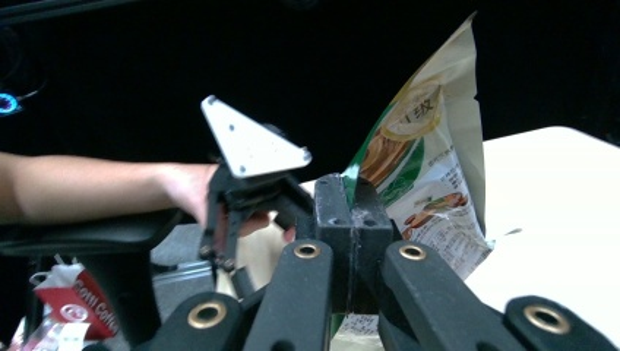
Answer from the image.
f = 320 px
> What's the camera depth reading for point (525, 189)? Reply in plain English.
42.9 cm or so.
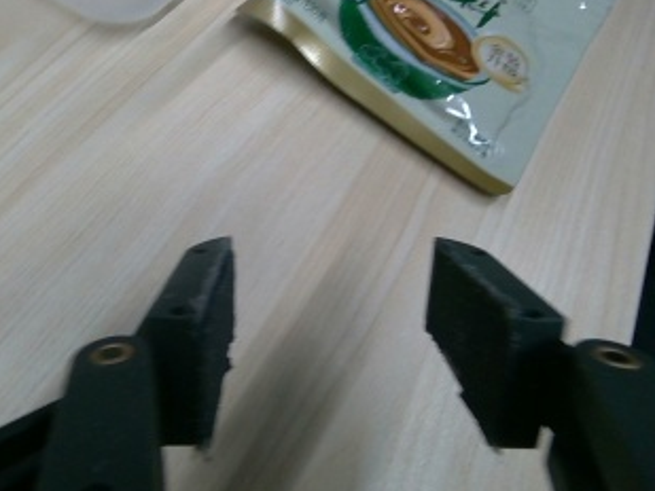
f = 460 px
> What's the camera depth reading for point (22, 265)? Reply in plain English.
12.4 cm or so.
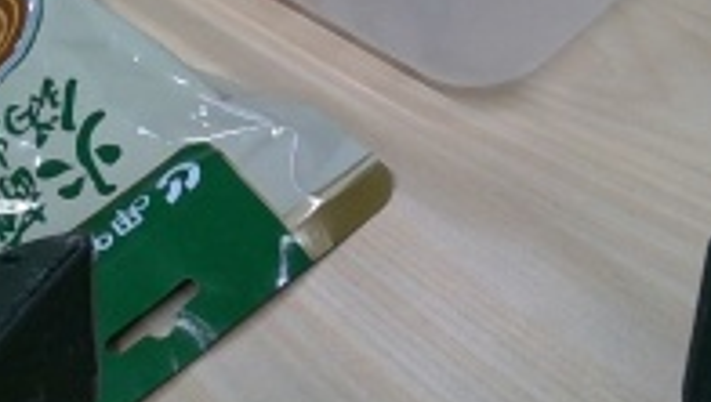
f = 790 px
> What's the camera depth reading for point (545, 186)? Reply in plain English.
18.7 cm or so.
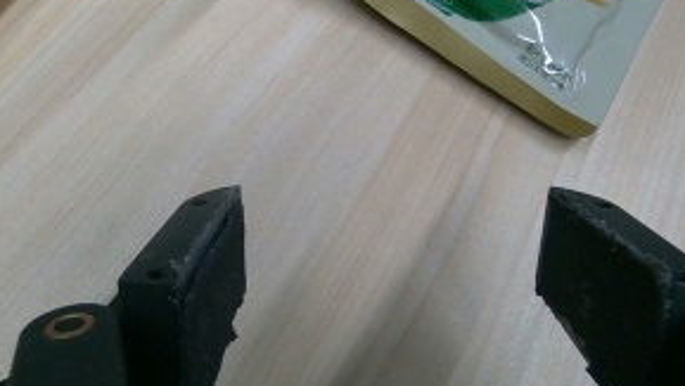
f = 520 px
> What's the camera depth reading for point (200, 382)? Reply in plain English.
7.4 cm or so.
